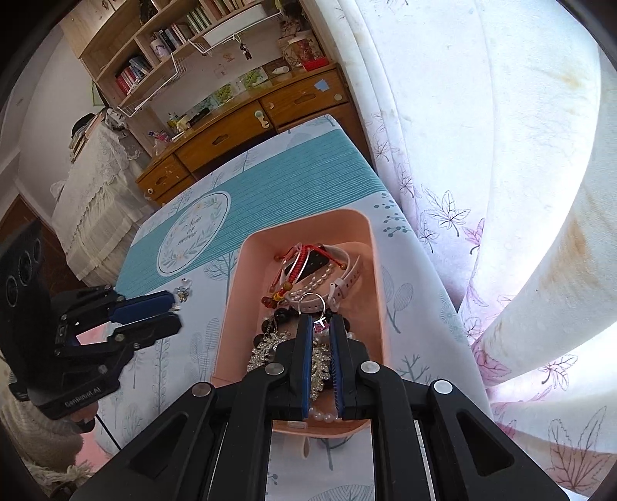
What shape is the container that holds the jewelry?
A rectangle with rounded corners
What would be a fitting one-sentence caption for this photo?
A gripper reaches toward a container of bracelets and beads on a table with a patterned covering.
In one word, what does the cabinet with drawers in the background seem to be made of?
Wood
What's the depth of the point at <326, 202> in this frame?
29.6cm
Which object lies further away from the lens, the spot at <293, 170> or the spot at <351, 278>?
The spot at <293, 170>
